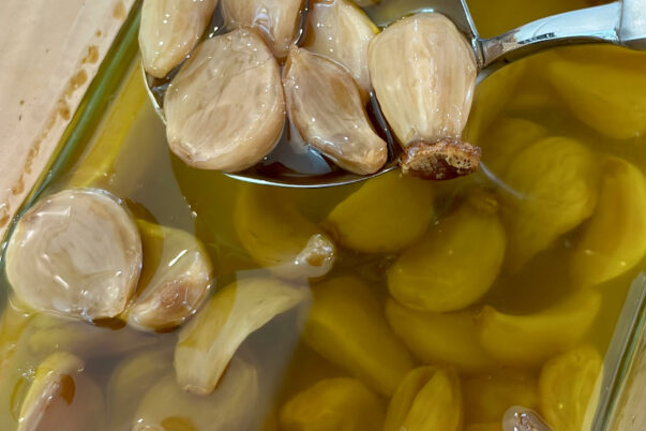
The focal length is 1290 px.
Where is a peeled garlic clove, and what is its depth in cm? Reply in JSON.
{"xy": [425, 92], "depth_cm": 22.0}
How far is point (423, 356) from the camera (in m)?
0.242
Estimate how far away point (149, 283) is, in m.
0.240
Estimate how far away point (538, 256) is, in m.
0.250
